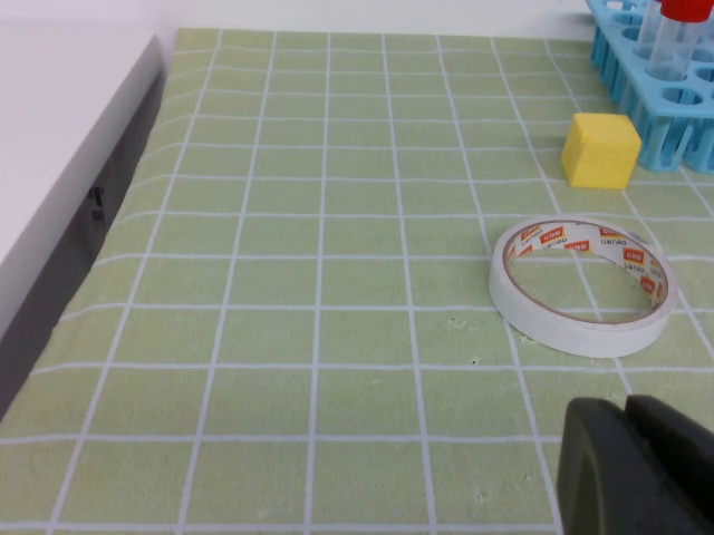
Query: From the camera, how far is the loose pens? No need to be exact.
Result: not in this picture
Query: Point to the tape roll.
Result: x=582, y=285
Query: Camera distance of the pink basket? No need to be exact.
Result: not in this picture
